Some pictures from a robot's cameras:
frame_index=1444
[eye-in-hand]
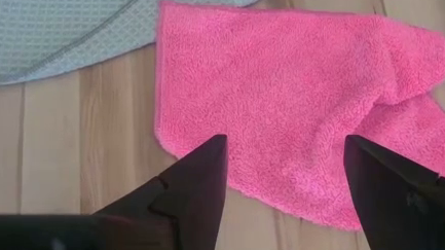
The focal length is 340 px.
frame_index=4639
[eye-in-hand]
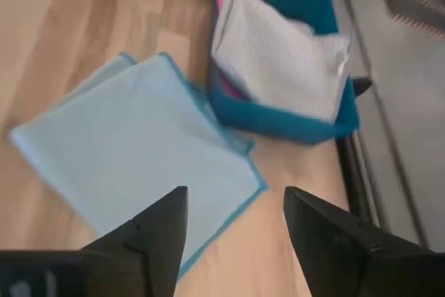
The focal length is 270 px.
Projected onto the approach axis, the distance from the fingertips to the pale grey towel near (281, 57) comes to 9.8 in.
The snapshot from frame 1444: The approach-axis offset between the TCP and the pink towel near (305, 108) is 7.4 in.
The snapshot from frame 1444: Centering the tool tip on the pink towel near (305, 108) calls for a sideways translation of 1.4 in right.
